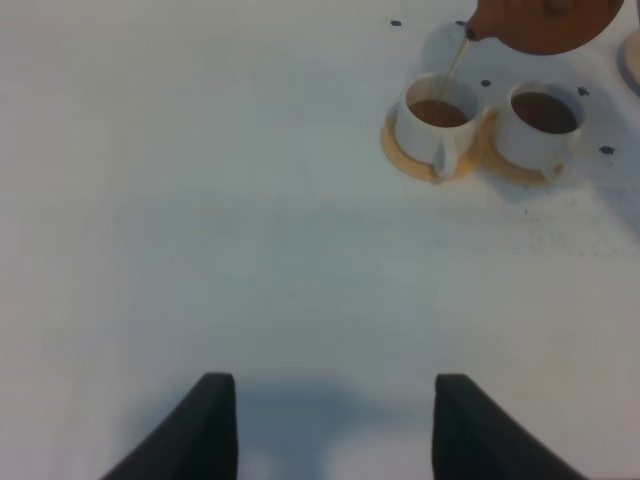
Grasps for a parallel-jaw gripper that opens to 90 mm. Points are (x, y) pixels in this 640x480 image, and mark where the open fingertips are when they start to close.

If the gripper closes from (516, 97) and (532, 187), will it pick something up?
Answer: Yes

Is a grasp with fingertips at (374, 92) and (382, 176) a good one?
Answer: No

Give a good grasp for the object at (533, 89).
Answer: [[499, 98], [520, 183]]

